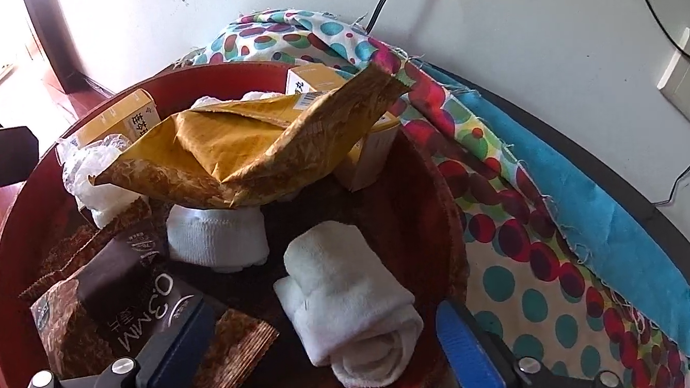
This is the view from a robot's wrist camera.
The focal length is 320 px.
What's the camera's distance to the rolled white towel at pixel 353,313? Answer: The depth is 11.8 centimetres.
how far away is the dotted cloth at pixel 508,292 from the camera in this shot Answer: The dotted cloth at pixel 508,292 sits about 17.9 centimetres away.
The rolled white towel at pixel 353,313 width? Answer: Around 4.9 centimetres across.
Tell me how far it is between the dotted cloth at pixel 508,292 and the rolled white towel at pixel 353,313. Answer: 12.6 centimetres
